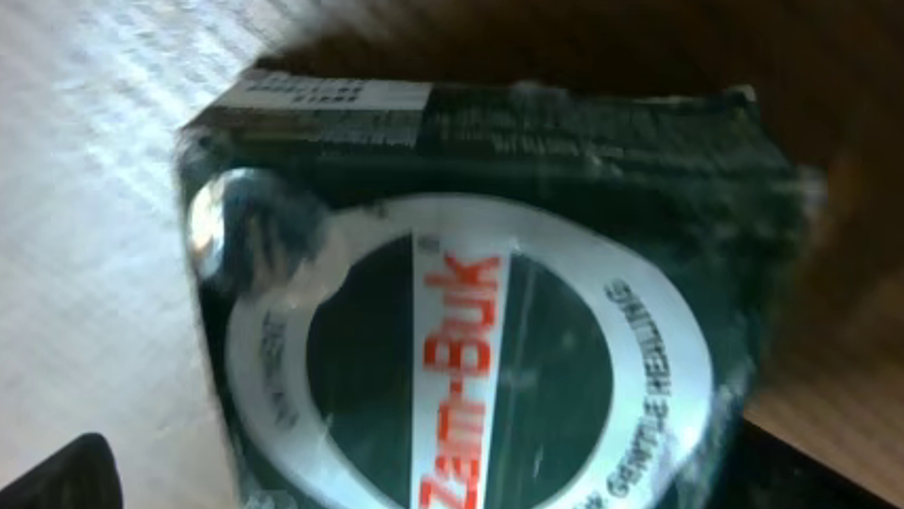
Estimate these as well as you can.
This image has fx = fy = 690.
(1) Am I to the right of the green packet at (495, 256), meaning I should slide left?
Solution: no
